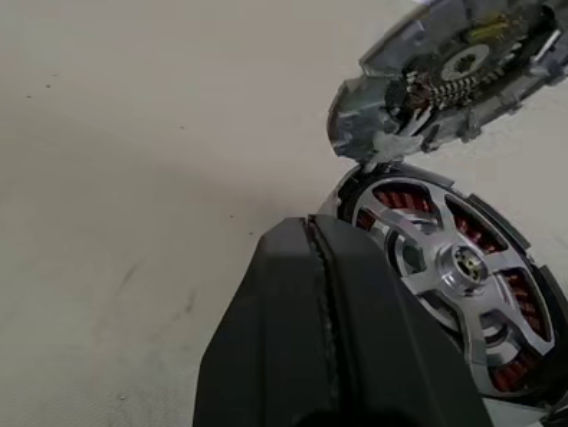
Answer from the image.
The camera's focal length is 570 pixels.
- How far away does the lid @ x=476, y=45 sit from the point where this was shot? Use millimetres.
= 145
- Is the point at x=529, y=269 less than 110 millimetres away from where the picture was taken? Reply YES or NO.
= NO
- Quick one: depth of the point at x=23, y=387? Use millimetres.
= 136
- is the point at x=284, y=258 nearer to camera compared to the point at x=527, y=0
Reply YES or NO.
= YES
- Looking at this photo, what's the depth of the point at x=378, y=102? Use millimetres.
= 154
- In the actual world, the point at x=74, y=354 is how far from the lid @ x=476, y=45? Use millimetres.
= 133
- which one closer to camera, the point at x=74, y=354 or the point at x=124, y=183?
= point at x=74, y=354
